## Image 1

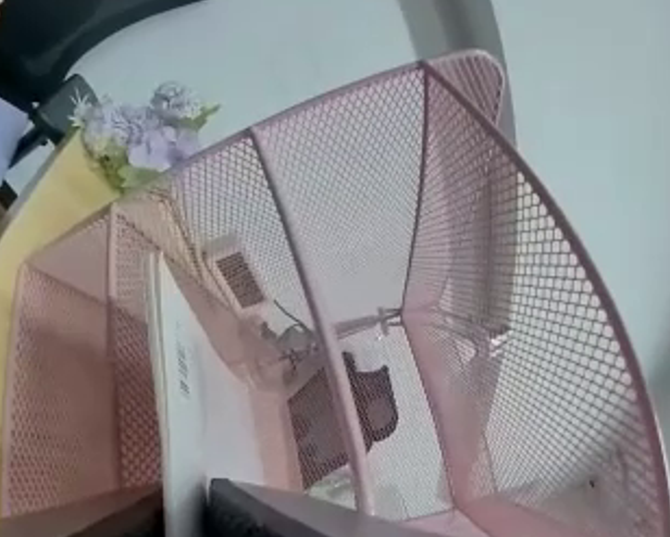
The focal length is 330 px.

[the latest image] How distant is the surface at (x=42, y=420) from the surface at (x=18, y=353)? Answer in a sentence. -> The estimated distance from the surface at (x=42, y=420) to the surface at (x=18, y=353) is 4.0 cm.
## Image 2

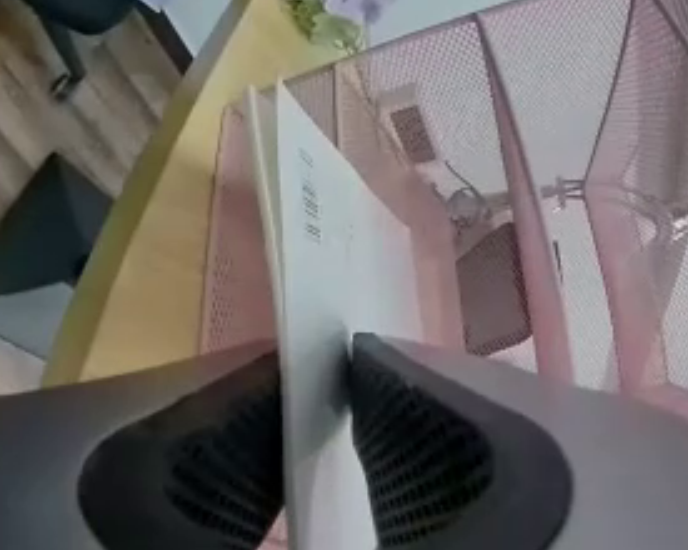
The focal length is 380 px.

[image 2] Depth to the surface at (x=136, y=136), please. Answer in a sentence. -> The surface at (x=136, y=136) sits 90.7 cm from the camera.
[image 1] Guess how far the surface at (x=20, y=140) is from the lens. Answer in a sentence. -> Looking through the camera, the surface at (x=20, y=140) is about 41.4 cm away.
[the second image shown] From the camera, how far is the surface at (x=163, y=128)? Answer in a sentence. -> The photo places the surface at (x=163, y=128) at a depth of 18.8 cm.
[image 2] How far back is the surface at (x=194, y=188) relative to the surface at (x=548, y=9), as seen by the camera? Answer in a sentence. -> How much farther the surface at (x=194, y=188) is than the surface at (x=548, y=9) from the camera: 5.4 cm.
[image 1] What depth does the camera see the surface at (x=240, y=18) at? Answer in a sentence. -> The estimated depth of the surface at (x=240, y=18) from the camera is 70.7 cm.
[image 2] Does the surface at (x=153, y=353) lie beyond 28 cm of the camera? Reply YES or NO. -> NO
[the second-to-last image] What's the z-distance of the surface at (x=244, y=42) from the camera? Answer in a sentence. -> From the lens, the surface at (x=244, y=42) is about 74.0 cm away.
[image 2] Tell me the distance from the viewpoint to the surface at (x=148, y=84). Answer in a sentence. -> The photo places the surface at (x=148, y=84) at a depth of 92.3 cm.
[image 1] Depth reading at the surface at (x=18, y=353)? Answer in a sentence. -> Measured from the camera, the surface at (x=18, y=353) is 10.9 cm away.
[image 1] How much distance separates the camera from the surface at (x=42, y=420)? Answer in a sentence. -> From where the picture was taken, the surface at (x=42, y=420) is about 10.4 cm away.
